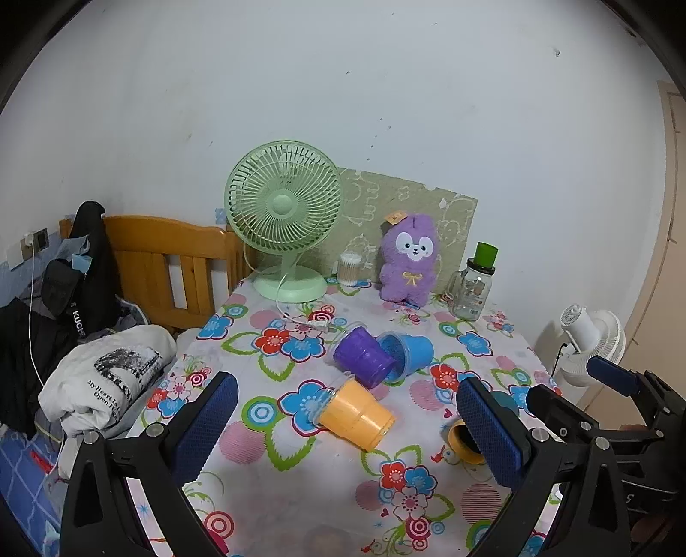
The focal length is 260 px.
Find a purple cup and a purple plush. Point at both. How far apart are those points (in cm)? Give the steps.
Purple cup: pixel (363, 357), depth ≈ 35.5 cm
Purple plush: pixel (410, 259), depth ≈ 58.6 cm
Gap across the image ≈ 20.8 cm
Depth gap = 58.6 - 35.5 = 23.1 cm
Straight-line distance = sqrt(gap across the image^2 + depth gap^2) = sqrt(20.8^2 + 23.1^2) = 31.1 cm
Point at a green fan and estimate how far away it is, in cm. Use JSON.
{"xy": [283, 219], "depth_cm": 43.3}
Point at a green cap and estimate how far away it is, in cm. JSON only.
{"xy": [486, 255], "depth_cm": 53.1}
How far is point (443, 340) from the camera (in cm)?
50.9
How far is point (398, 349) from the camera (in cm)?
37.6
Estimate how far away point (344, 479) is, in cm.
23.8
